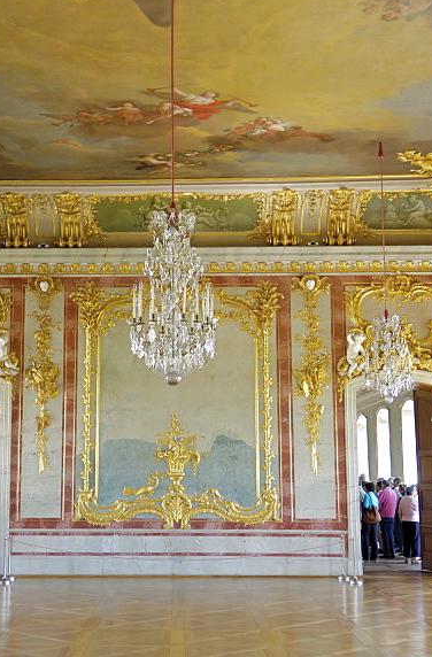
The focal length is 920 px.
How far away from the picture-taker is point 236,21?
855 centimetres

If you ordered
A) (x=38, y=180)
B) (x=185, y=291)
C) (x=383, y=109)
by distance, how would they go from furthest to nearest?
(x=38, y=180), (x=383, y=109), (x=185, y=291)

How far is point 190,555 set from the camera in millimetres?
13696

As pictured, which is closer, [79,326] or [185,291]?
[185,291]

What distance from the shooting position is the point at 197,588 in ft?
39.9

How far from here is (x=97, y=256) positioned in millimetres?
14309

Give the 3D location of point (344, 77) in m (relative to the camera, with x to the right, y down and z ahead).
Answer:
(1.37, -2.70, 9.98)

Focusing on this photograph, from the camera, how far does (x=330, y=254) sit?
1449 centimetres

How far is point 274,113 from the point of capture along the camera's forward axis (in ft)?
36.0

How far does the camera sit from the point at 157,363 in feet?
26.7

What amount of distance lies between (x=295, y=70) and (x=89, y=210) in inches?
209

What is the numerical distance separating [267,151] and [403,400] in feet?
32.1

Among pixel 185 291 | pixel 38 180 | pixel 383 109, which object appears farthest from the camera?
pixel 38 180

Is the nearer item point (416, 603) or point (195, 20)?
point (195, 20)

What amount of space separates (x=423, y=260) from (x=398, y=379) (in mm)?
2797

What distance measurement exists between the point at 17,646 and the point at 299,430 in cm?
698

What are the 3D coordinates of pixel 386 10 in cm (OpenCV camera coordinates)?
(155, -289, 848)

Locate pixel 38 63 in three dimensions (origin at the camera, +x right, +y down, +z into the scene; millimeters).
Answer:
(-1840, -2743, 9442)

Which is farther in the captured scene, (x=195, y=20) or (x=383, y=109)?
(x=383, y=109)

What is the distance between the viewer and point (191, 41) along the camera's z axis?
8970 mm

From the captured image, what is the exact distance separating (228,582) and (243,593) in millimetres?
1143

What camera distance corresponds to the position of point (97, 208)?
14172 millimetres

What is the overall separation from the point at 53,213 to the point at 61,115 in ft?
11.3
